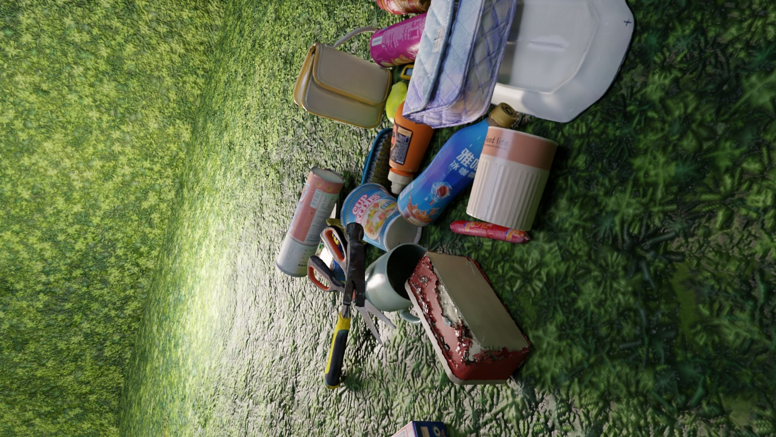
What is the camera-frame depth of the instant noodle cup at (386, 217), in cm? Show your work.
Opposite edges: (347, 195), (417, 243)
Physical size across the line of sight ~ 13.3 cm
Apparent size = sqrt((417 - 347)**2 + (243 - 195)**2) = 85 px
Focal length ~ 560 px
Distance from the camera = focal length * physical size / apparent size = 560 * 13.3 / 85 = 87.6 cm
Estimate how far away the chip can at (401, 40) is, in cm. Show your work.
Opposite edges: (369, 49), (424, 29)
Physical size across the line of sight ~ 9.5 cm
Apparent size = sqrt((424 - 369)**2 + (49 - 29)**2) = 59 px
Distance from the camera = focal length * physical size / apparent size = 560 * 9.5 / 59 = 90.2 cm
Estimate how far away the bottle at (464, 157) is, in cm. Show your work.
Opposite edges: (509, 105), (407, 220)
Physical size across the line of sight ~ 21.0 cm
Apparent size = sqrt((509 - 407)**2 + (220 - 105)**2) = 154 px
Distance from the camera = focal length * physical size / apparent size = 560 * 21.0 / 154 = 76.4 cm
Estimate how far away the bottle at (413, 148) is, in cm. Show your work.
Opposite edges: (405, 101), (391, 186)
Physical size across the line of sight ~ 13.8 cm
Apparent size = sqrt((405 - 391)**2 + (186 - 101)**2) = 86 px
Distance from the camera = focal length * physical size / apparent size = 560 * 13.8 / 86 = 89.9 cm
